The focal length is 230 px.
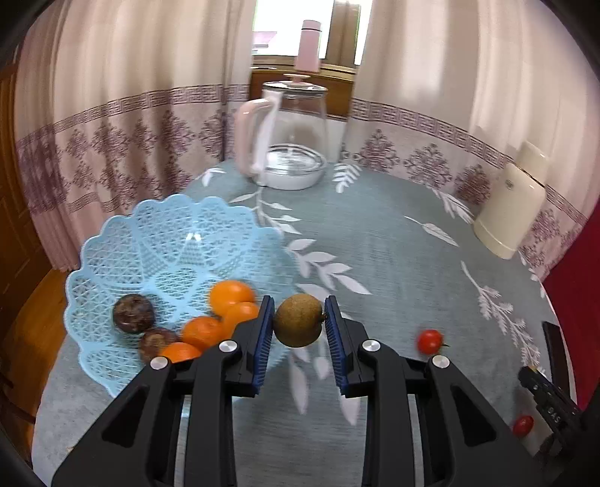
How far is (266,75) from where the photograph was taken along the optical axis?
47.3 cm

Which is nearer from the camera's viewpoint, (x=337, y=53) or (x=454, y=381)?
(x=454, y=381)

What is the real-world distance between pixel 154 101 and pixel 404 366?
2.400 feet

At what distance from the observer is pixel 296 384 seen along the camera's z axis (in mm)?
167

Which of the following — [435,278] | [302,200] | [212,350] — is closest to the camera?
[212,350]

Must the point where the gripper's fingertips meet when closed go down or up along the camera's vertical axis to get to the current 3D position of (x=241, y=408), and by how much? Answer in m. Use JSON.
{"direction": "down", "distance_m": 0.092}

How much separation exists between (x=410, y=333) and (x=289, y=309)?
0.172m

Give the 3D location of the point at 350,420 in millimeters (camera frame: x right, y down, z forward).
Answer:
(43, 142, 144)

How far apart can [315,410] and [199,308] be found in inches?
5.55

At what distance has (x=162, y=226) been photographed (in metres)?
0.226

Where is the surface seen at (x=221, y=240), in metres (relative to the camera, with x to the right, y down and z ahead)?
(-0.084, -0.005, 0.245)

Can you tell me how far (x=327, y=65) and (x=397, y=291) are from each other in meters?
0.633

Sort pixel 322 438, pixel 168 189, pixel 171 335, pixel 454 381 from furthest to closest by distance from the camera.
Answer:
pixel 168 189, pixel 171 335, pixel 322 438, pixel 454 381

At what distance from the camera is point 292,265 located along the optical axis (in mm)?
203

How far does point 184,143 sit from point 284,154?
34.5cm

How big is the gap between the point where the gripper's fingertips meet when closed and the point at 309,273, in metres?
0.133

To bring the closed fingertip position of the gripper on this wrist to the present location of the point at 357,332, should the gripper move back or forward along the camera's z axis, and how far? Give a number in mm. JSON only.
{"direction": "back", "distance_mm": 38}

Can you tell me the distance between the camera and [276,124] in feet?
1.125

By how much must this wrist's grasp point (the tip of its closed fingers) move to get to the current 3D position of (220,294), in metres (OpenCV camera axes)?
(-0.066, 0.007, 0.056)

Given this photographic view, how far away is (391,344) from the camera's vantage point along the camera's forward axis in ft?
0.666

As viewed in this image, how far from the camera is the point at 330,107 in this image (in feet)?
1.691

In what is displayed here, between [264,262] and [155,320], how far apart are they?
122 mm

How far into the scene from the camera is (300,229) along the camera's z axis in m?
0.317

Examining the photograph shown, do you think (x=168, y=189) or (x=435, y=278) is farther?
(x=168, y=189)

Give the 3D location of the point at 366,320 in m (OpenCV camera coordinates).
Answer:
(0.071, 0.078, 0.222)

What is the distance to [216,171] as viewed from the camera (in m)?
0.428

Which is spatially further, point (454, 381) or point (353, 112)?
point (353, 112)
